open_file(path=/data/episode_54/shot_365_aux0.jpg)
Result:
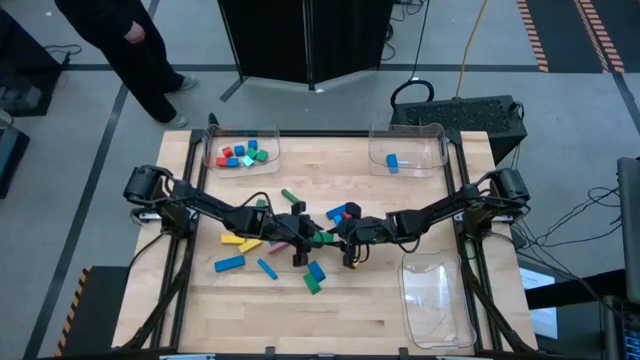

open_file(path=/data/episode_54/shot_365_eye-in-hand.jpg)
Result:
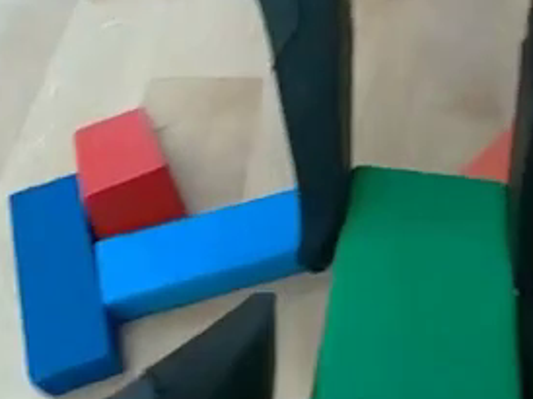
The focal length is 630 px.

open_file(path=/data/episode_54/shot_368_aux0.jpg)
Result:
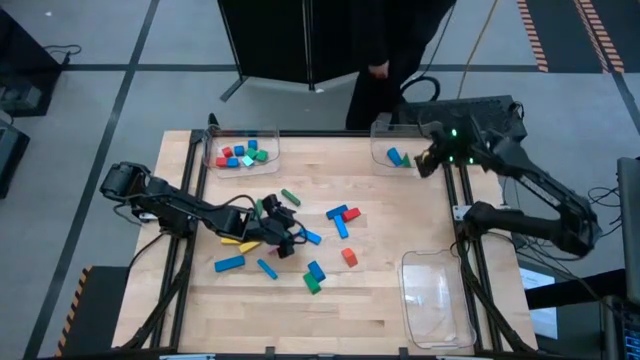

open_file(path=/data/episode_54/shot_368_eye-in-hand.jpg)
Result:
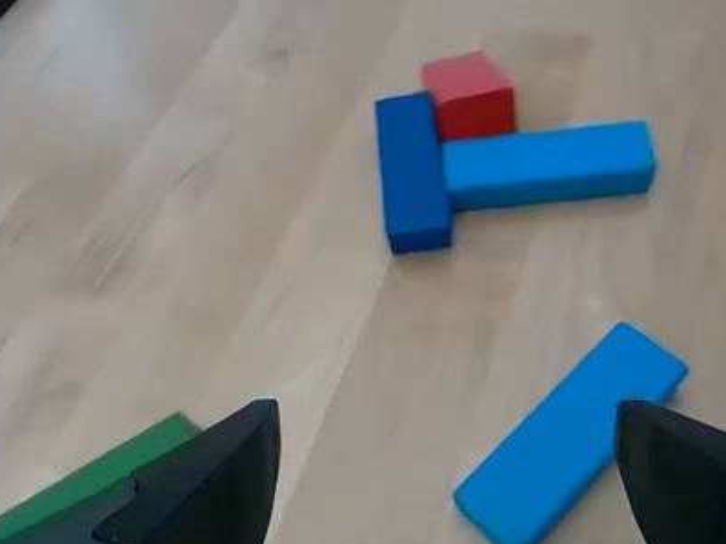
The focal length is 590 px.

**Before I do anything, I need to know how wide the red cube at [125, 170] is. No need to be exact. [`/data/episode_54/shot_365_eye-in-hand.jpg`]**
The span of the red cube at [125, 170] from edge to edge is 0.03 metres.

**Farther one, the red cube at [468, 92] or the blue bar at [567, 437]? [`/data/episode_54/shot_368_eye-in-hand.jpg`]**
Of the red cube at [468, 92] and the blue bar at [567, 437], the one farther from the camera is the red cube.

